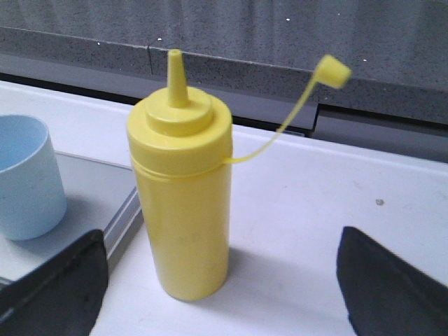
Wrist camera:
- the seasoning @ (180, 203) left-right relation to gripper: left
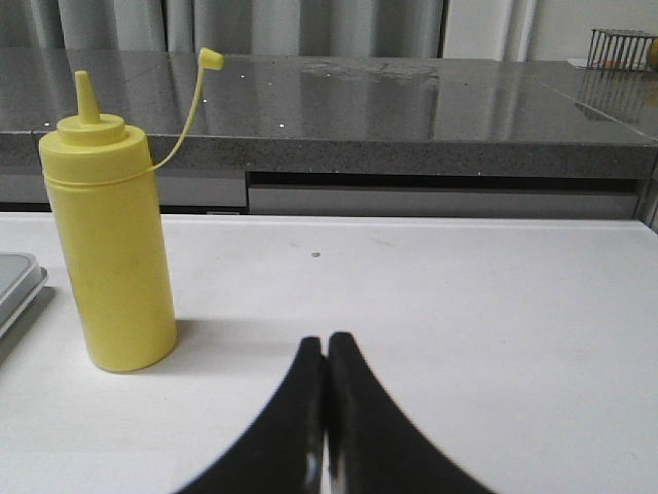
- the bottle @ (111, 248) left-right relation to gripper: left
